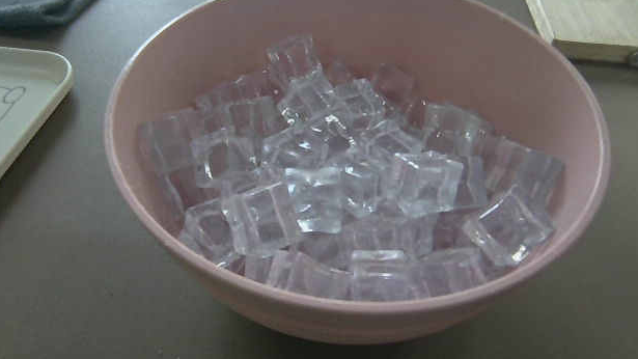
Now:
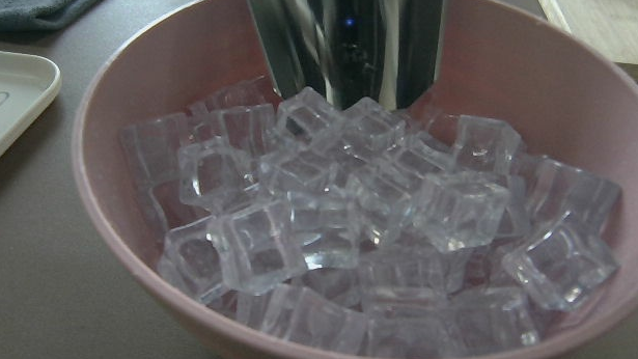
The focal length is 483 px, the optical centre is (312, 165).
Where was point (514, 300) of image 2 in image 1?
[469, 258]
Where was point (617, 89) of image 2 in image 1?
[564, 79]
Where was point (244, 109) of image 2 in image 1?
[245, 101]
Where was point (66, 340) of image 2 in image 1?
[99, 306]
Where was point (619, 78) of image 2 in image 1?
[565, 68]
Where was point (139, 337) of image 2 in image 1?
[161, 301]
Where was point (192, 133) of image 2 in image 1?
[200, 125]
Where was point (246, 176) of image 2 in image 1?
[251, 159]
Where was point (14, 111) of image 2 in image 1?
[32, 105]
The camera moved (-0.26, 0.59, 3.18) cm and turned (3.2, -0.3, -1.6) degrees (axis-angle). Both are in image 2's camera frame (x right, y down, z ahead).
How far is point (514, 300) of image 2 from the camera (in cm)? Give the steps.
In image 1: (469, 258)
Lens distortion: small
Corrected for the turn = (469, 258) rotated by (-3.2, 0.3, 1.6) degrees = (471, 291)
Disparity in x = 471 - 514 = -43 px
Pixels from centre = 471 - 312 = 159 px
Depth = (focal length * move right - pixels from centre * move ahead) / disparity = (483 * (-0.26) - 159 * 3.18) / (-43) = (-125.58 - 505.62) / (-43) = -631.2 / (-43) = 14.7 cm
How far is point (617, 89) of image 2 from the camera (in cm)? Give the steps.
In image 1: (564, 79)
Lens distortion: small
Corrected for the turn = (564, 79) rotated by (-3.2, 0.3, 1.6) degrees = (567, 113)
Disparity in x = 567 - 617 = -50 px
Pixels from centre = 567 - 312 = 255 px
Depth = (focal length * move right - pixels from centre * move ahead) / disparity = (483 * (-0.26) - 255 * 3.18) / (-50) = (-125.58 - 810.9) / (-50) = -936.48 / (-50) = 18.7 cm
